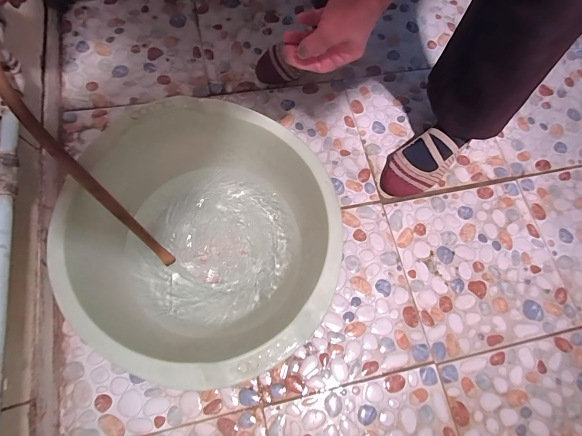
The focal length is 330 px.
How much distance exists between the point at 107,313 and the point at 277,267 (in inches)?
10.81

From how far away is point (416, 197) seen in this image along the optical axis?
689mm

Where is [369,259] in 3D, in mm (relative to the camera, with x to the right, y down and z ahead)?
(150, 79, 639)

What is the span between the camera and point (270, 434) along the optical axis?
531 mm

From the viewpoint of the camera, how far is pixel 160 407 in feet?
1.736

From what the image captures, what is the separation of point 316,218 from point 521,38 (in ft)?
1.164

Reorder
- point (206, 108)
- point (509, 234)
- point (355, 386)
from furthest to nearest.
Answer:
1. point (509, 234)
2. point (355, 386)
3. point (206, 108)

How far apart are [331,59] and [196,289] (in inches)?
16.56

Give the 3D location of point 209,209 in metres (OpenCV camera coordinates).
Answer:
(-0.153, -0.016, 0.625)

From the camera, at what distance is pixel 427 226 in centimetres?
67.3

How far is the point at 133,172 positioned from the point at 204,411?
1.322 feet

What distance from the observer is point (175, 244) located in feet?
1.974

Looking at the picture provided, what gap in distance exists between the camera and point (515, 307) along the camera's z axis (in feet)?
2.082

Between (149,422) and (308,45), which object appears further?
(149,422)

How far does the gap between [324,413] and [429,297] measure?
0.278 m

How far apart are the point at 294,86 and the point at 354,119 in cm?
15.4

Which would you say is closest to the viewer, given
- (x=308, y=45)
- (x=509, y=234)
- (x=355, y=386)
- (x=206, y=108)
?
(x=308, y=45)

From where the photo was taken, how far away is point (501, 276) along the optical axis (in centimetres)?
65.3

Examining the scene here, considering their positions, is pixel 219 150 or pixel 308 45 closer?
pixel 308 45

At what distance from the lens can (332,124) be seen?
0.724 metres

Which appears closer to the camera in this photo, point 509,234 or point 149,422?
point 149,422

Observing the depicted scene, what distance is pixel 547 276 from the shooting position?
26.10 inches

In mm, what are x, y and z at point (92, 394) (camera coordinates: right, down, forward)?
(-313, 278, 527)
